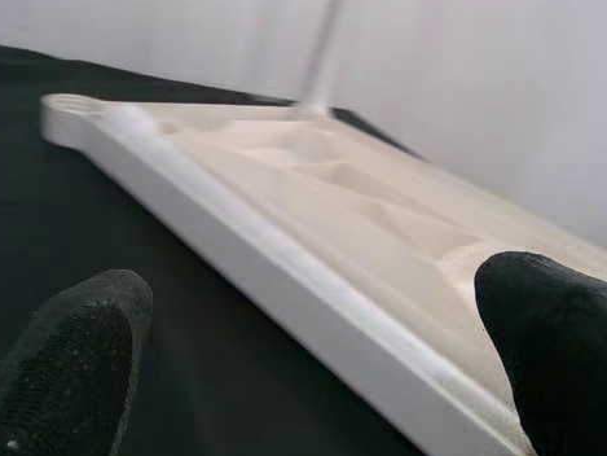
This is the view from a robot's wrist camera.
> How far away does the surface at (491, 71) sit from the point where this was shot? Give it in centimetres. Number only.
82.8
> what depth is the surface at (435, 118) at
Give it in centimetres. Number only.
83.8
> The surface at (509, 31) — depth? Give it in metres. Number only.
0.817
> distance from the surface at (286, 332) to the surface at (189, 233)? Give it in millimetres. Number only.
83
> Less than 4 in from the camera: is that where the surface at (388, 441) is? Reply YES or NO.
NO
